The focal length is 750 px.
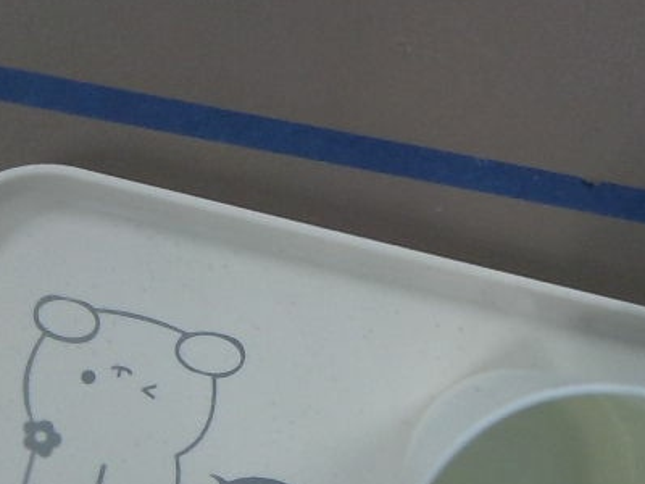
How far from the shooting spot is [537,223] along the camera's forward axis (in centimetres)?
21.4

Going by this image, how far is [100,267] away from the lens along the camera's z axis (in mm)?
215

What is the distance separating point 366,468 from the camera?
0.694ft

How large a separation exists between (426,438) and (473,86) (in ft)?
0.33

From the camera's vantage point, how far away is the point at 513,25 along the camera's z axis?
0.708 ft

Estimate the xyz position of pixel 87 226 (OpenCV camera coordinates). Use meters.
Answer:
(-0.066, -0.004, 0.216)

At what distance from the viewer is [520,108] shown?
0.21 m

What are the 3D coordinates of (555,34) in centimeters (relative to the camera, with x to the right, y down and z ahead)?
(6.9, -6.1, 21.5)

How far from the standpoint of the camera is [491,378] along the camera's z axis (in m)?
0.21

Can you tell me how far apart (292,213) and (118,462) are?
0.275 ft

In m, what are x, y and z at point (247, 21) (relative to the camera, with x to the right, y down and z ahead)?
(-0.022, -0.064, 0.219)

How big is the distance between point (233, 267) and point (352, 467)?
0.07 meters

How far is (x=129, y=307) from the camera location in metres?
0.21

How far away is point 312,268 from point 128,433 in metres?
0.07

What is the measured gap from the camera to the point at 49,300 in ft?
0.71

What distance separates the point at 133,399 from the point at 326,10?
0.12 meters

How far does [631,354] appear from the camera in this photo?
208 mm

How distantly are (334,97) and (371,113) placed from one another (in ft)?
0.04
